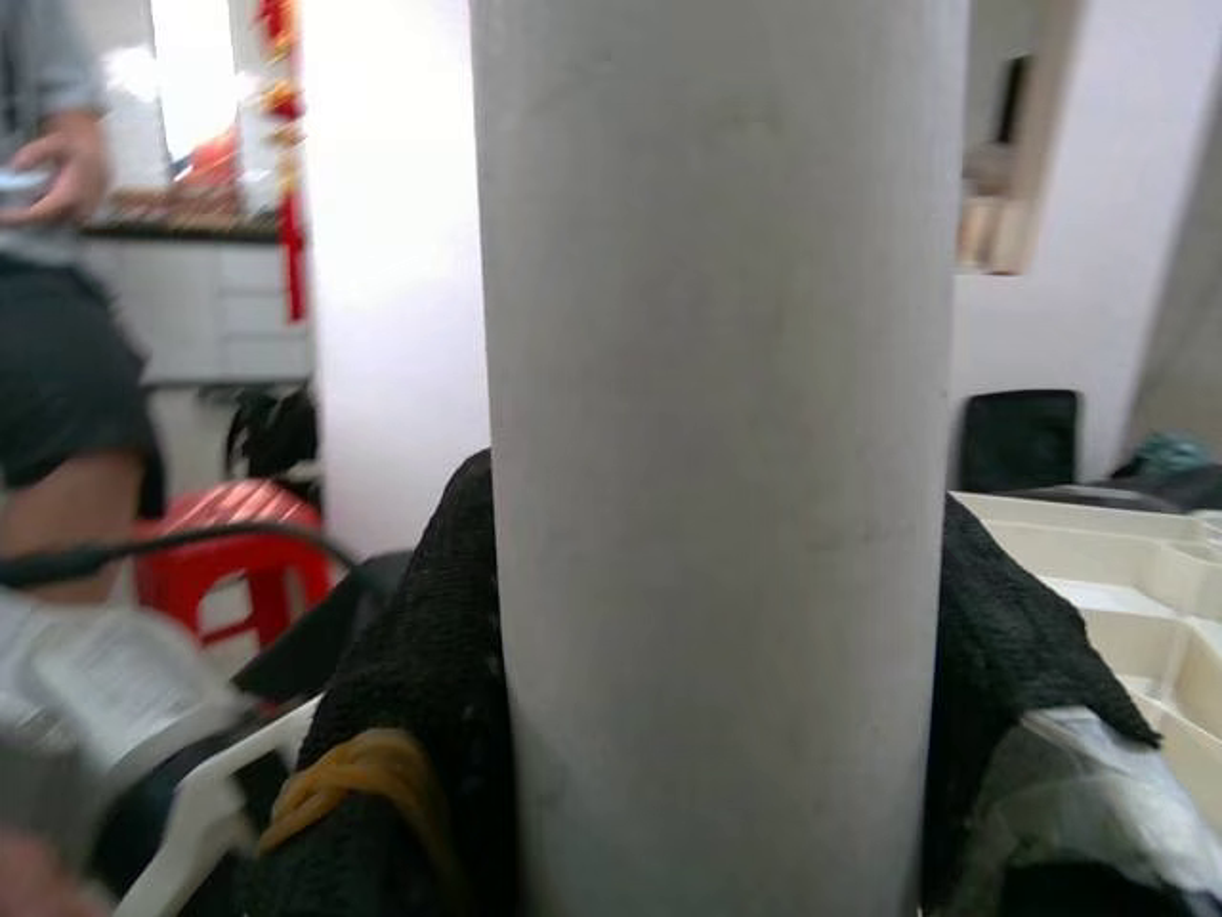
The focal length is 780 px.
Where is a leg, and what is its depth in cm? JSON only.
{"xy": [718, 459], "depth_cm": 5.2}
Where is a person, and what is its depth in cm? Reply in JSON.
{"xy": [60, 285], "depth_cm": 92.3}
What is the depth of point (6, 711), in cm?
19.5
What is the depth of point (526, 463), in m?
0.057
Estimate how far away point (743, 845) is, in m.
0.055
